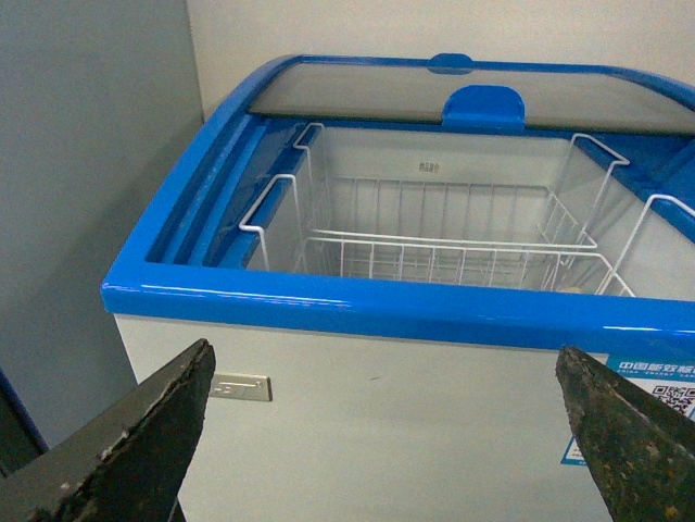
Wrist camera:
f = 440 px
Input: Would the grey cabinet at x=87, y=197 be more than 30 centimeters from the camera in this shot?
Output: Yep.
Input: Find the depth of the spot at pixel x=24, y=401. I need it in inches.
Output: 16.2 inches.
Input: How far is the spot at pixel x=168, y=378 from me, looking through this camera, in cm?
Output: 8.1 centimeters.
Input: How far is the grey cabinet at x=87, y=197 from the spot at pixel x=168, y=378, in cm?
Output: 48.8 centimeters.
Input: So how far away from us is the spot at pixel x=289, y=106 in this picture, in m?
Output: 0.464 meters.
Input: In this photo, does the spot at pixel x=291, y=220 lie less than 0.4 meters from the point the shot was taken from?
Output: Nope.
